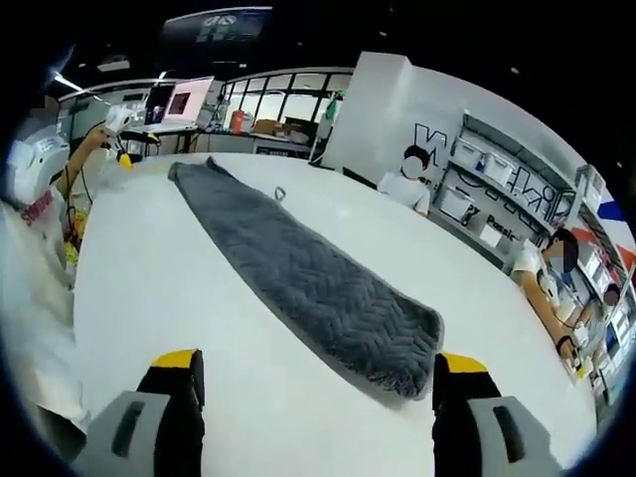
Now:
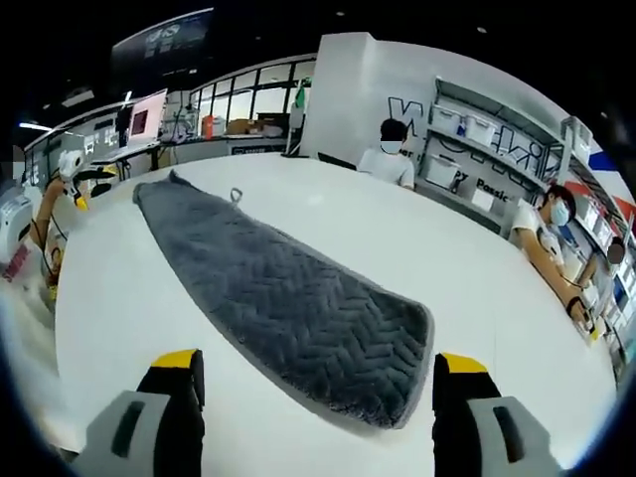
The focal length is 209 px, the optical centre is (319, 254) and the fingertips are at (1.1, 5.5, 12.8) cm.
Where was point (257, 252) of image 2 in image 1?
[302, 248]
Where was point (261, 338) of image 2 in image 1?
[311, 317]
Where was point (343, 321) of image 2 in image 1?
[375, 314]
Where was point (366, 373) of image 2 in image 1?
[395, 354]
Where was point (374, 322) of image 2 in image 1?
[398, 320]
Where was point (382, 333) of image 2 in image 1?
[404, 328]
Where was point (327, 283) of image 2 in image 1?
[361, 283]
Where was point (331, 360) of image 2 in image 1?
[369, 341]
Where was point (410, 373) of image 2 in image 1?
[428, 358]
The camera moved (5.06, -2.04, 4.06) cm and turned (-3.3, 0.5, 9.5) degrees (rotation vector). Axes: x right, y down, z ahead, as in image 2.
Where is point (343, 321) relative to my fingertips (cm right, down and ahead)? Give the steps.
Match in image 1: (375, 314)
Lens distortion: too large to triangulate
Estimated depth ≈ 20.2 cm
Right of the camera ≈ 2.4 cm
Down from the camera ≈ 6.7 cm
From the fingertips = (right, down, depth) - fingertips = (2.4, 6.7, 20.2) - (1.1, 5.5, 12.8) = (1.3, 1.2, 7.4) cm
Between the fingers? no
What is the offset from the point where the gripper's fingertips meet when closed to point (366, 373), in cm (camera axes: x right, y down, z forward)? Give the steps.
Match in image 1: (395, 354)
Lens distortion: large, but it has little effect on this depth
Without the rotation = (395, 354) rotated by (3.3, -0.5, -9.5) degrees = (405, 326)
Parallax in y = 326 - 373 = -47 px
Pixels from centre = 326 - 254 = 72 px
Depth = (focal length · move down - pixels from centre · move ahead) / parallax = (209 · (-2.04) - 72 · 4.06) / (-47) = (-426.36 - 292.32) / (-47) = -718.68 / (-47) = 15.3 cm
Right of the camera ≈ 3.9 cm
Down from the camera ≈ 10.0 cm
From the fingertips = (right, down, depth) - fingertips = (3.9, 10.0, 15.3) - (1.1, 5.5, 12.8) = (2.8, 4.5, 2.5) cm
Between the fingers? no
